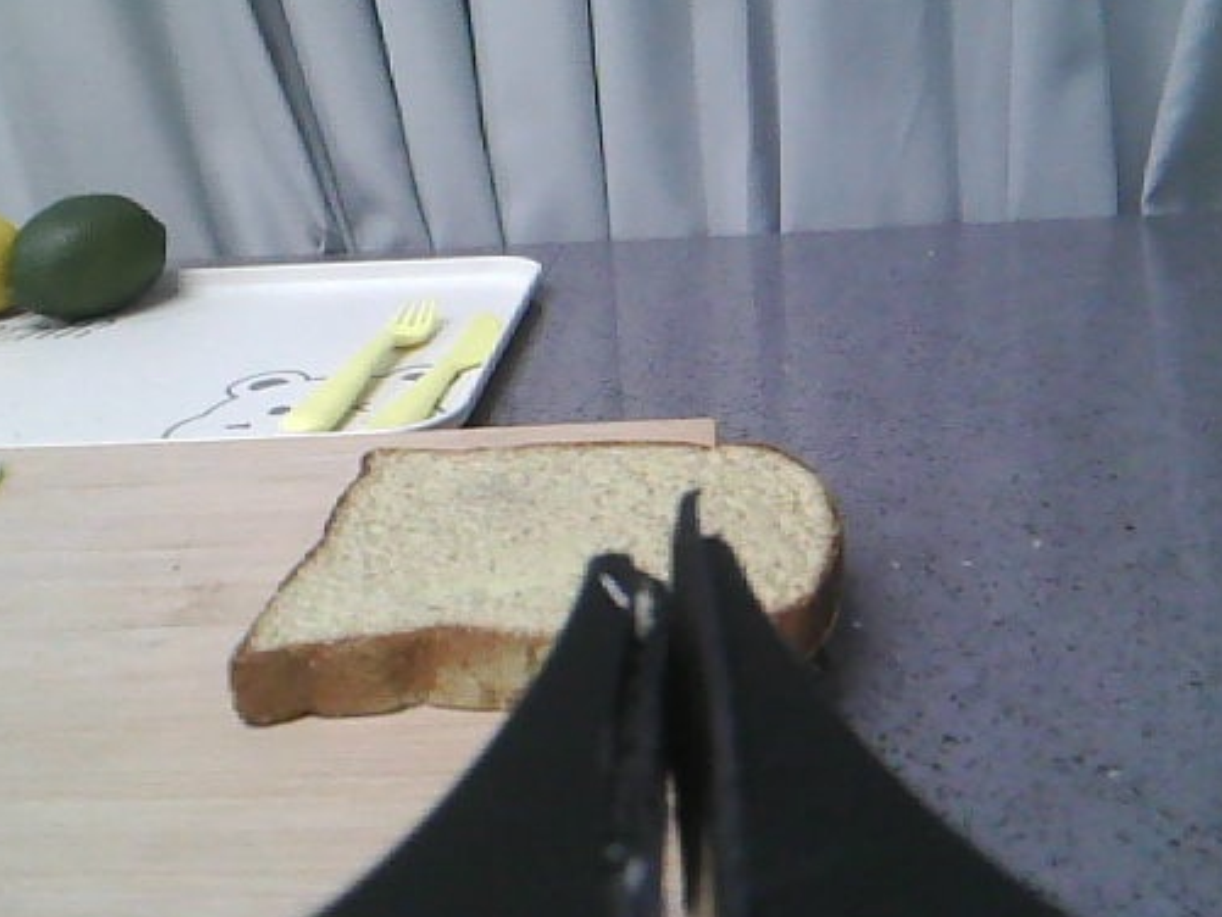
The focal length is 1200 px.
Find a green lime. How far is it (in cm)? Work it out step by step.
Position in the image: (89, 254)
Edge pixels: (87, 196), (87, 315)
Size in the image = 315 - 196 = 119 px
Actual size ~ 6.6 cm
Depth = focal length * actual size / size in the image = 1200 * 6.6 / 119 = 66.6 cm
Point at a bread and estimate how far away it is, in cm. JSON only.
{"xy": [435, 588], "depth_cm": 29.5}
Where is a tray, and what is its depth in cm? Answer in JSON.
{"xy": [228, 345], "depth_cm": 60.9}
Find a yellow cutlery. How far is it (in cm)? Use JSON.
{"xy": [320, 410], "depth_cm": 49.1}
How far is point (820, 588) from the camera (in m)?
0.285
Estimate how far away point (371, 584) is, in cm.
30.0
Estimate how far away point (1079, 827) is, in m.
0.250
